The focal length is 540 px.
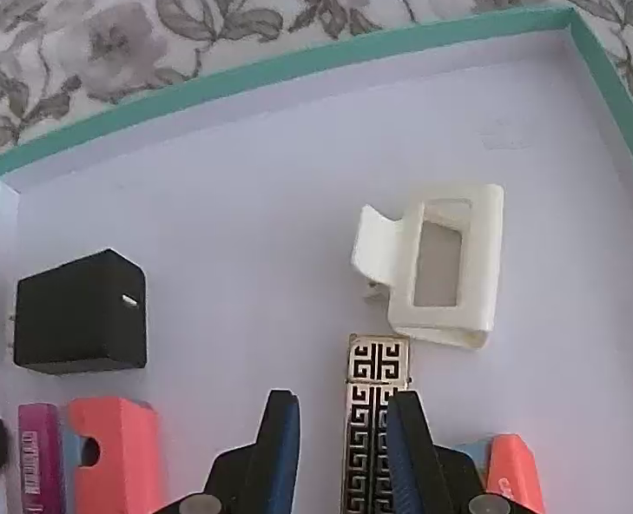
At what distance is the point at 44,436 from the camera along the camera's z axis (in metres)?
0.191

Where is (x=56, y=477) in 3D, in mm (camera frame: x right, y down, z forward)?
(-107, 89, 186)

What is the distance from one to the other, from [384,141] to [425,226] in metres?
0.056

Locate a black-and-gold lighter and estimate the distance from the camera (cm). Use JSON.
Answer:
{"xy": [371, 449], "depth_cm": 16.0}

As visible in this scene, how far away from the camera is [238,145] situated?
231 millimetres

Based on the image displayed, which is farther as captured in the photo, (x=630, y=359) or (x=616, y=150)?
(x=616, y=150)

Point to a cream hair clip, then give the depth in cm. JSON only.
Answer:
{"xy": [436, 267], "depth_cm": 17.0}

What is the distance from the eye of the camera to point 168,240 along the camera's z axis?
0.222 meters

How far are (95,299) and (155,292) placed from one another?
0.109 ft

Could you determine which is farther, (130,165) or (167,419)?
(130,165)

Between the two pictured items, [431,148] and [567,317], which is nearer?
[567,317]

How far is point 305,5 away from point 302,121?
0.251ft

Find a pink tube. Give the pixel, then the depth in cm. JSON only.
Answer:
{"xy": [38, 464], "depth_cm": 18.5}

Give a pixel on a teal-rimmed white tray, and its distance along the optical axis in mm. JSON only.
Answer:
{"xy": [274, 67], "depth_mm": 213}

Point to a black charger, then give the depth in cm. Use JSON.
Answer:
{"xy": [81, 314], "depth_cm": 18.4}

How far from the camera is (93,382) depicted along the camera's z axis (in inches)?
8.08

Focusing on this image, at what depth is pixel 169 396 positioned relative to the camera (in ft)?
0.646

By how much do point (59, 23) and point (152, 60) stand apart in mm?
101

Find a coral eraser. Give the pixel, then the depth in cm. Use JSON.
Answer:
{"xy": [112, 460], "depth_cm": 17.1}

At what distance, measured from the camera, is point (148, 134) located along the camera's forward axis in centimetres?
23.4

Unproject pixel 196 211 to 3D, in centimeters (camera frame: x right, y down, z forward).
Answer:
(-5.1, -1.9, 22.3)

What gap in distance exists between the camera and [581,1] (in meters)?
0.230

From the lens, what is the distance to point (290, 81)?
0.725 ft
